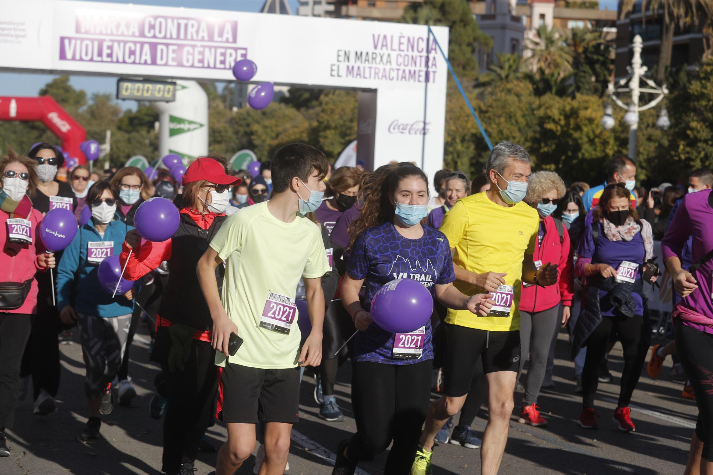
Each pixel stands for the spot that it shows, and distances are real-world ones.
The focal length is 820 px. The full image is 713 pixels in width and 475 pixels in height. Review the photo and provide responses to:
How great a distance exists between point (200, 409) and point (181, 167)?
11401 mm

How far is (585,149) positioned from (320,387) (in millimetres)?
33116

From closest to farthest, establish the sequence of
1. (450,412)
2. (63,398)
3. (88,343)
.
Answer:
(450,412), (88,343), (63,398)

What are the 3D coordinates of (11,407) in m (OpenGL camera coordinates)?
(-2.29, -1.13, -5.43)

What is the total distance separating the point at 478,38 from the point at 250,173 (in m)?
66.9

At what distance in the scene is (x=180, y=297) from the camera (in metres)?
4.61

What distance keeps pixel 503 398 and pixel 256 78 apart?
43.6 feet

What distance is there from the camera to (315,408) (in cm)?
721

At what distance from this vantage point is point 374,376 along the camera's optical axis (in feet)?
13.5

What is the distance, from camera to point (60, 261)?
6.33 m

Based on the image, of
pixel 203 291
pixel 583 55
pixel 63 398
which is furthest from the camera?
pixel 583 55

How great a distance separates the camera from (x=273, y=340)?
3896 mm

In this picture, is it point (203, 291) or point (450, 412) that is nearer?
point (203, 291)

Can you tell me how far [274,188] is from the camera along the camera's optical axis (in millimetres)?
4027

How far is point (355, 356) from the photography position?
13.9ft

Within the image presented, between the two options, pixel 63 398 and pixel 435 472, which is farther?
pixel 63 398

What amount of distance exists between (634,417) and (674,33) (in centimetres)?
6059

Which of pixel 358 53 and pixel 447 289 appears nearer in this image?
pixel 447 289

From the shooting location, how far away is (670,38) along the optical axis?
4094cm

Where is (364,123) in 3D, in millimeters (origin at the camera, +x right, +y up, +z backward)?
(190, 2602, -18625)

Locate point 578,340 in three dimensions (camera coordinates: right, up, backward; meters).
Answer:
(1.78, -0.83, -6.57)

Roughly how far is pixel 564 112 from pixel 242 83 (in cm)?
2535

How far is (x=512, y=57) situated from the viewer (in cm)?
5284
